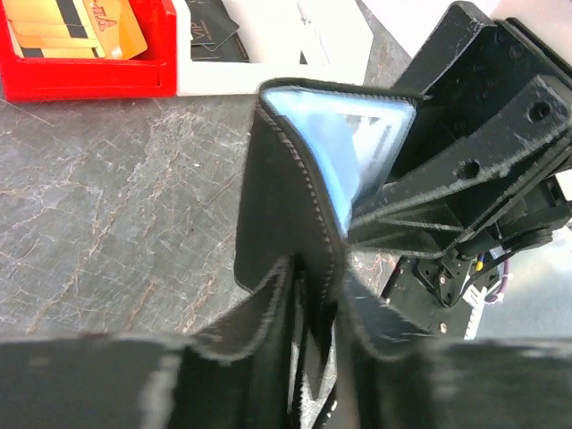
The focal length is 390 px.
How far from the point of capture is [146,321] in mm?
288

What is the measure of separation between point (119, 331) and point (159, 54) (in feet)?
0.719

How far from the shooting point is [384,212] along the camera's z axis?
167 millimetres

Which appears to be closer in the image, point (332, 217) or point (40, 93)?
point (332, 217)

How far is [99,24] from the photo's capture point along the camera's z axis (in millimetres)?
342

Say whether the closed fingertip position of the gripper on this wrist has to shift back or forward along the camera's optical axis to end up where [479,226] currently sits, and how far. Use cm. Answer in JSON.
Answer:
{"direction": "forward", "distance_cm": 4.1}

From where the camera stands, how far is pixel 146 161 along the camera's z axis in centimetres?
33.6

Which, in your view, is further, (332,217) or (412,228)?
(412,228)

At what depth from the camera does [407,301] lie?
41.7 centimetres

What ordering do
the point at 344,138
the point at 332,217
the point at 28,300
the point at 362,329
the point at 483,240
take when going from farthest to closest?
the point at 483,240, the point at 28,300, the point at 344,138, the point at 332,217, the point at 362,329

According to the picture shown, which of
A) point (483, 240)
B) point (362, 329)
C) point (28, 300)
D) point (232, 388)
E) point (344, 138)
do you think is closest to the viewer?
point (232, 388)

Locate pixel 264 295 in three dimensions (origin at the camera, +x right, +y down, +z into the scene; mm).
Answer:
(-5, 21, 102)

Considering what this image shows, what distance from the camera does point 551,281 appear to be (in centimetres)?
59.0

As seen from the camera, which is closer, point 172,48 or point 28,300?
point 28,300

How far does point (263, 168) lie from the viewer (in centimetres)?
12.8

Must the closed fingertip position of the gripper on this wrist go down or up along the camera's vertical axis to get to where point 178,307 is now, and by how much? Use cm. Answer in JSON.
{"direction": "down", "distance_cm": 5.2}

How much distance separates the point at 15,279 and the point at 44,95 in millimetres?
129

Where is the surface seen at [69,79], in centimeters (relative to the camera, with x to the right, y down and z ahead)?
(-15.5, -9.8, 29.1)

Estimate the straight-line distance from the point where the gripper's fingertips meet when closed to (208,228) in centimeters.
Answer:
20.5

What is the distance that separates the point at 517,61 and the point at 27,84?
0.299 meters

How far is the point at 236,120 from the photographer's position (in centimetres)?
40.1

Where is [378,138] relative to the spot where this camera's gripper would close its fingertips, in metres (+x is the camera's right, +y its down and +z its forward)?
(0.025, -0.048, -0.001)

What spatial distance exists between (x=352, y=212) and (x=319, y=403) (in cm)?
22.6

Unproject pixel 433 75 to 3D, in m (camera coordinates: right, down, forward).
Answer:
(0.065, -0.062, 0.166)

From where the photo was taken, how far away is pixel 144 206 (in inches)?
12.61

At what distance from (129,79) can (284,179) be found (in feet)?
0.818
